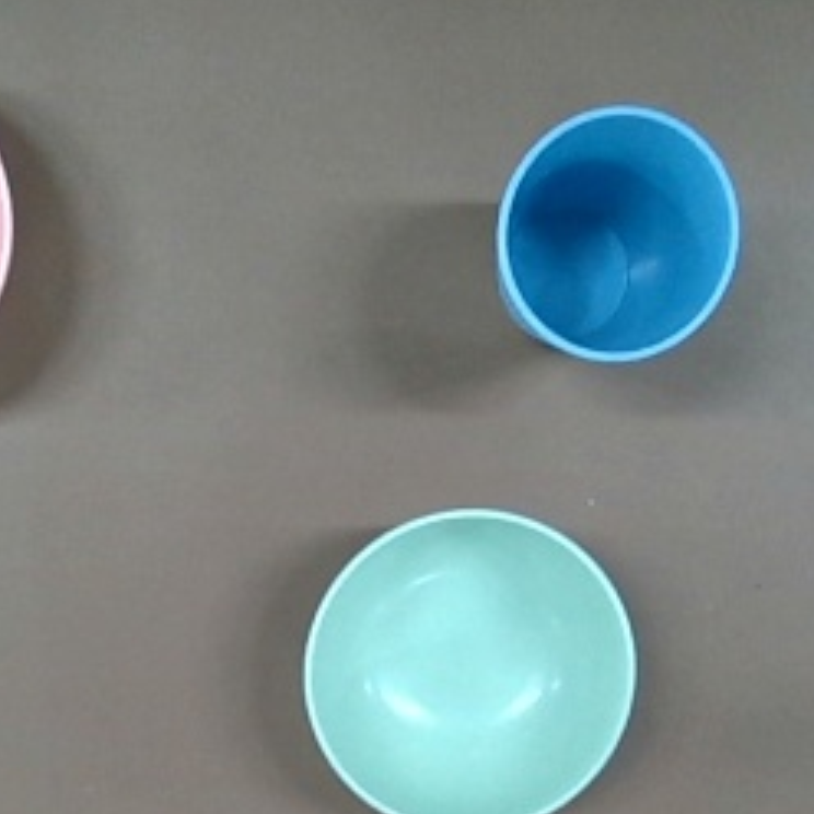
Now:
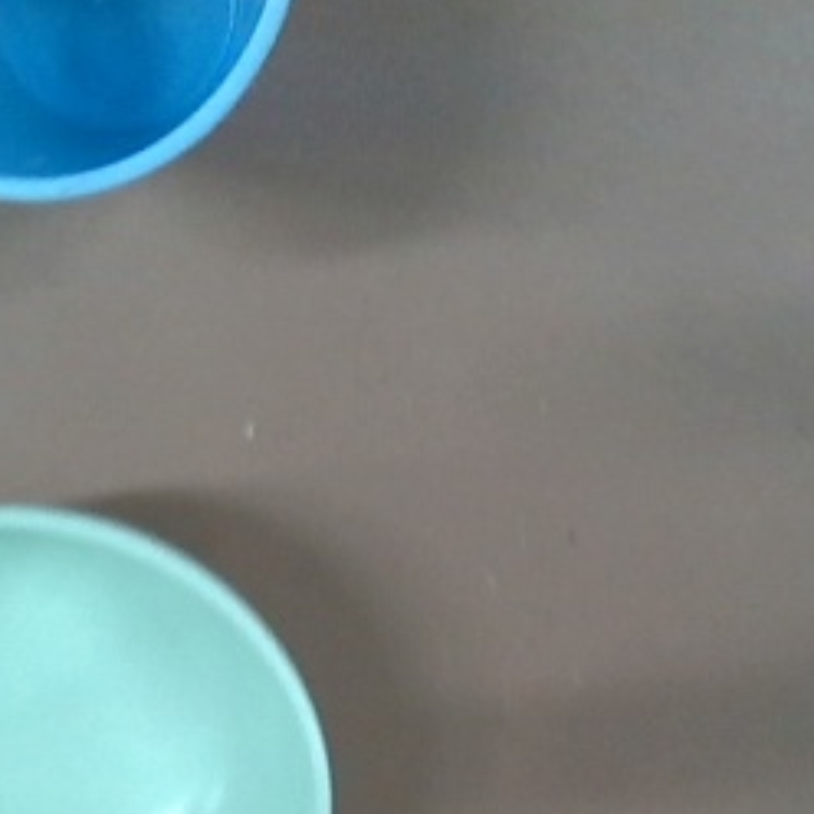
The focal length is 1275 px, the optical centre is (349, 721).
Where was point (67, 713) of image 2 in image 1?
[456, 650]
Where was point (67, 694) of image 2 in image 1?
[459, 638]
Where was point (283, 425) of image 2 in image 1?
[610, 501]
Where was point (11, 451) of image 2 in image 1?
[458, 495]
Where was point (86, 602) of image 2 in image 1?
[486, 584]
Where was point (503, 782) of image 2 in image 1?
[698, 729]
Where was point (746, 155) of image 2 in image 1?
out of view
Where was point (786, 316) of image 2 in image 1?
out of view
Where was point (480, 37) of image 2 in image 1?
[745, 317]
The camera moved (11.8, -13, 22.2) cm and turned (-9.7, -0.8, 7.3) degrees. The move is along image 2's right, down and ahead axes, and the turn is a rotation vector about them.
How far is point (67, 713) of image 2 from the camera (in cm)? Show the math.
In image 1: (456, 650)
Lens distortion: small
Corrected for the turn = (456, 650) rotated by (9.7, 0.8, -7.3) degrees = (453, 415)
Parallax in x = 453 - 67 = 386 px
Pixels from centre = 453 - 349 = 104 px
Depth = (focal length · move right - pixels from centre · move ahead) / parallax = (1275 · 11.8 - 104 · 22.2) / 386 = (15045 - 2308.8) / 386 = 12736.2 / 386 = 33.0 cm
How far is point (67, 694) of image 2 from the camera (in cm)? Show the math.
In image 1: (459, 638)
Lens distortion: small
Corrected for the turn = (459, 638) rotated by (9.7, 0.8, -7.3) degrees = (454, 402)
Parallax in x = 454 - 67 = 387 px
Pixels from centre = 454 - 349 = 105 px
Depth = (focal length · move right - pixels from centre · move ahead) / parallax = (1275 · 11.8 - 105 · 22.2) / 387 = (15045 - 2331) / 387 = 12714 / 387 = 32.9 cm
